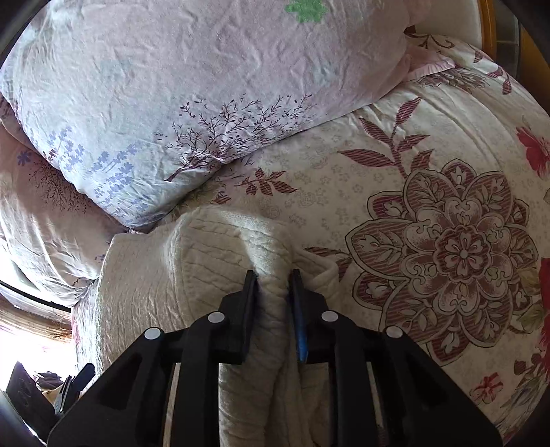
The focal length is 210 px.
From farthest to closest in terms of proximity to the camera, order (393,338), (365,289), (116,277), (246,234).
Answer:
(116,277), (246,234), (365,289), (393,338)

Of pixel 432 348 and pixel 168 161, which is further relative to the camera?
pixel 168 161

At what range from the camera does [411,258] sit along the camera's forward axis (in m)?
0.106

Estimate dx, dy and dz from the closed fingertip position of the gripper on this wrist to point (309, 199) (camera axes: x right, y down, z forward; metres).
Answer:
(0.024, -0.053, 0.021)

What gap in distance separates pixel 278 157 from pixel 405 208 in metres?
0.110

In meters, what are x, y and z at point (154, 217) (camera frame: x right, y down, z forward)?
(-0.143, -0.006, 0.223)

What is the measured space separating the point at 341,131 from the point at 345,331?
15.1 cm

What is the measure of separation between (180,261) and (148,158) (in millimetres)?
85

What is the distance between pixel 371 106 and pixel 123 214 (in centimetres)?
29.0

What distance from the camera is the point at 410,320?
0.093 m

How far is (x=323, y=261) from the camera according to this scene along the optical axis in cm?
12.4

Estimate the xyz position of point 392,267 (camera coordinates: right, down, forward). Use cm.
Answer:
(7.0, 2.6, 10.9)

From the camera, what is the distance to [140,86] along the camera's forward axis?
0.280ft

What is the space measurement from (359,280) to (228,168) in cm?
15.9

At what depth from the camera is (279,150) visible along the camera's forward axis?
0.178 m

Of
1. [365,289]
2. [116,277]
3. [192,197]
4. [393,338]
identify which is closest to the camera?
[393,338]

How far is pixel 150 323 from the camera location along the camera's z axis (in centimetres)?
11.7

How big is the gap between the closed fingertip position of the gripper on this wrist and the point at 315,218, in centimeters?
5.0

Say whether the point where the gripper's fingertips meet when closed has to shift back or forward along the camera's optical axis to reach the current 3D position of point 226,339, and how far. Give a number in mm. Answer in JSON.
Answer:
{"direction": "back", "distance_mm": 59}

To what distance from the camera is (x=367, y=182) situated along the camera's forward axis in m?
0.135

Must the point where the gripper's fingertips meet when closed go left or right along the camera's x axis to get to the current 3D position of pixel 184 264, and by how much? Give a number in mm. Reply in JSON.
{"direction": "left", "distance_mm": 62}

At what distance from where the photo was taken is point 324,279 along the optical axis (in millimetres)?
115

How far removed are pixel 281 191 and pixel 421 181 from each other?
0.106m

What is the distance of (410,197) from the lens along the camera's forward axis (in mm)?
118

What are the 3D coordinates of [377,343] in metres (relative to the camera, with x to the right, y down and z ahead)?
(0.040, 0.046, 0.064)

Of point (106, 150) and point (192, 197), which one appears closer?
point (106, 150)
